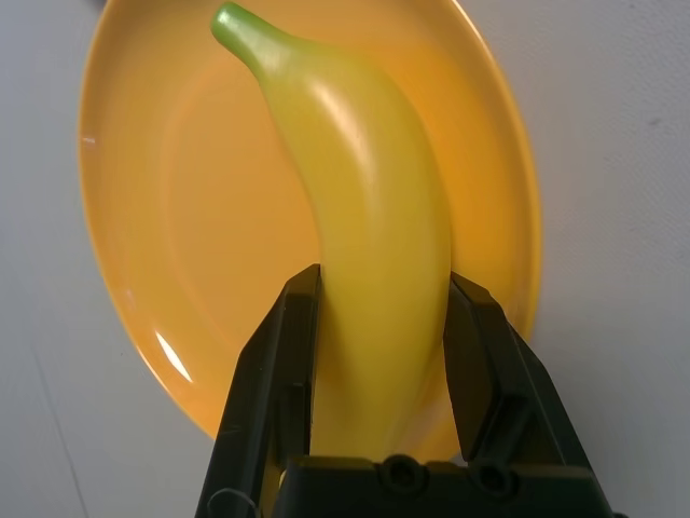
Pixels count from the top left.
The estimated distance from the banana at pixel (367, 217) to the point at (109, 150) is 150 mm.
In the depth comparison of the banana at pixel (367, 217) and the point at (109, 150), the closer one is the banana at pixel (367, 217).
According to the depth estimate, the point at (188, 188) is 186 mm from the camera.
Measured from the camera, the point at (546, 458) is 75 mm away.
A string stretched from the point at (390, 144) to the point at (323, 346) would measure 58 mm.
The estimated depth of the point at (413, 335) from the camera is 111 mm.
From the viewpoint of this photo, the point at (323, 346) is 121 mm away.
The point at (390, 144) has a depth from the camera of 104 mm.
